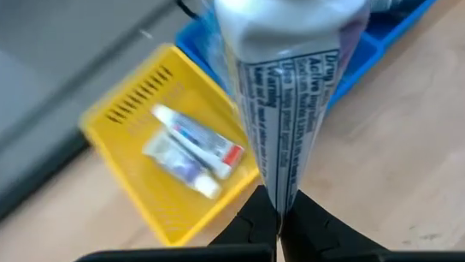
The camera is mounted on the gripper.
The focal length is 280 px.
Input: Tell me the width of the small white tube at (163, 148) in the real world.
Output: roughly 2.6 cm
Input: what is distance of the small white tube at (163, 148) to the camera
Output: roughly 28.1 cm
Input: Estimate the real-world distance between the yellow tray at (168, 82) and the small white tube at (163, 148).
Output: roughly 6.8 cm
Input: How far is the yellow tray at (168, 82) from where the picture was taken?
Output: roughly 28.3 cm
